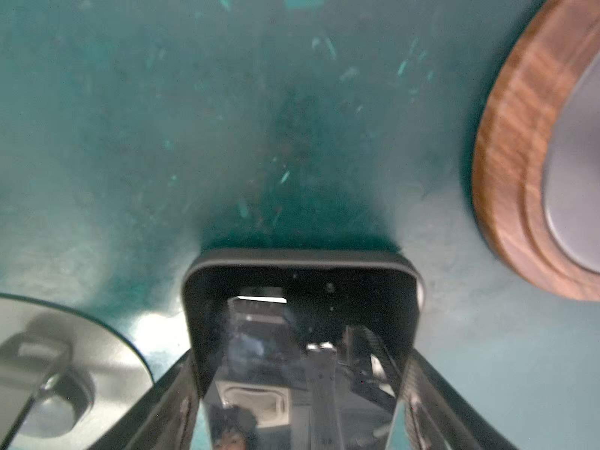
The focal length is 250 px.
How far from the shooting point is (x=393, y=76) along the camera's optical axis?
0.064m

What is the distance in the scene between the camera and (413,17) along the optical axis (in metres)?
0.059

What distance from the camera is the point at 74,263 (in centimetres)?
8.4

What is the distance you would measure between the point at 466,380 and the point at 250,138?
0.119 meters

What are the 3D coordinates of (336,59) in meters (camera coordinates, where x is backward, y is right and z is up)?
(-0.062, 0.009, 0.039)

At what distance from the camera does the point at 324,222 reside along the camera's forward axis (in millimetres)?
78

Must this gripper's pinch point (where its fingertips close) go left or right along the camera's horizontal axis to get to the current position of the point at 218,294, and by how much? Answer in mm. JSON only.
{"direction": "left", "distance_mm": 23}

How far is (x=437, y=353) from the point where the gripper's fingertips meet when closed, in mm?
54

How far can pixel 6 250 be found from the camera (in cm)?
8.2

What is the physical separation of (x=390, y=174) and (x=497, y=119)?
0.028m

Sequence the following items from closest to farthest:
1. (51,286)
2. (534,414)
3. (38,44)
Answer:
(38,44) → (51,286) → (534,414)

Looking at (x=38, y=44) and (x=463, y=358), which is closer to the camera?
(x=38, y=44)

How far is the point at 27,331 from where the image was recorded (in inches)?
3.62

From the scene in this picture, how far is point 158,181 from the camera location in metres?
0.074

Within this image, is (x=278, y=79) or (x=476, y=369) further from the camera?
(x=476, y=369)

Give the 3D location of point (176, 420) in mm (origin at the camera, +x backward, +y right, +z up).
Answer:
(-79, -38, -56)

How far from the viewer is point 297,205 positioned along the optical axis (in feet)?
0.251

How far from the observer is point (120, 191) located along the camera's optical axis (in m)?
0.075

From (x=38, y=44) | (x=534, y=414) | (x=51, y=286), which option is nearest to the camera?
(x=38, y=44)

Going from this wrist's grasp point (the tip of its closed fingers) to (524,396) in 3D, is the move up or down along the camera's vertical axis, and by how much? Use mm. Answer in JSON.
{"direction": "down", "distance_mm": 19}

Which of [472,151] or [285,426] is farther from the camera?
[285,426]

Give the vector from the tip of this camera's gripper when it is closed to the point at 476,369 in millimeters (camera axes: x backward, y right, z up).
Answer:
(-6, 71, -5)

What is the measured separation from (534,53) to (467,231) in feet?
0.148

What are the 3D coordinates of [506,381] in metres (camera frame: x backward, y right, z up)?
(-0.104, 0.083, -0.059)

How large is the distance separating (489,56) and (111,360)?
15.3 cm

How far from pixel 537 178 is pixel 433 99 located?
0.033 m
